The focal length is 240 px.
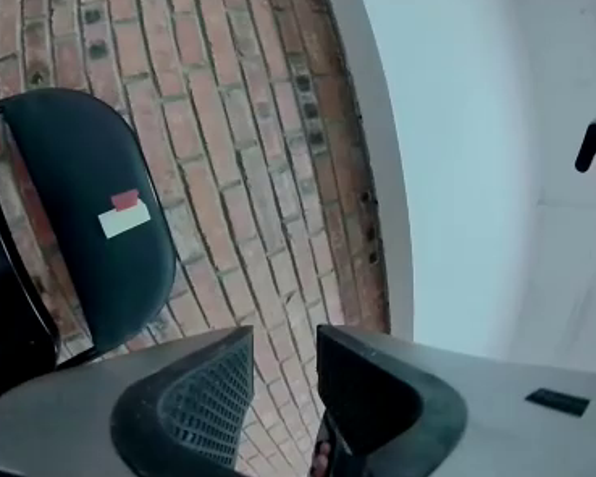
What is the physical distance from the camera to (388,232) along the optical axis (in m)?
0.620

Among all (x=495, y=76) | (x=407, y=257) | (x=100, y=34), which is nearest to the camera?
(x=100, y=34)

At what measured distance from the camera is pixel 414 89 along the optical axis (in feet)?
1.540

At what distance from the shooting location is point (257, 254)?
1.730 ft

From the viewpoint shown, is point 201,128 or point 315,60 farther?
point 315,60

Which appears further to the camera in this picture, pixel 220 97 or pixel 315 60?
pixel 315 60

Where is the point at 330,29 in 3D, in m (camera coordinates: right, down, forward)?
(0.090, -0.526, 0.490)

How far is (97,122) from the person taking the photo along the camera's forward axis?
284mm

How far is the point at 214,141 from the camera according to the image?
16.76 inches

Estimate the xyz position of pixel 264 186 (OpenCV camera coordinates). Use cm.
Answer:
(-7.1, -10.8, 50.0)

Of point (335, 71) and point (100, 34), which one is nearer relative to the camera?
point (100, 34)

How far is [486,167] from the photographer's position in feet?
2.411

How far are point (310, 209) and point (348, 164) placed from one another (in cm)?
15.9

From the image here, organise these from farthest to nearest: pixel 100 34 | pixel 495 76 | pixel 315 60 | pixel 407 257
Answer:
pixel 495 76
pixel 407 257
pixel 315 60
pixel 100 34

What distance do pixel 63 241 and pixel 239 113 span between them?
0.391 meters

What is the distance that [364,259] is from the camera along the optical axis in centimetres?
70.4

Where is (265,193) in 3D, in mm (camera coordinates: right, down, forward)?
(-68, -95, 506)

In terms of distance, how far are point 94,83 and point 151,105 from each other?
0.369 ft

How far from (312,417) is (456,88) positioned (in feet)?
3.734

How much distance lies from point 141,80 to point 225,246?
358mm

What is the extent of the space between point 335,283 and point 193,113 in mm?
534

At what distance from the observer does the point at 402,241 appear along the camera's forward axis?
0.590 metres

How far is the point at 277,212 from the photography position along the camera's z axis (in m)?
0.530
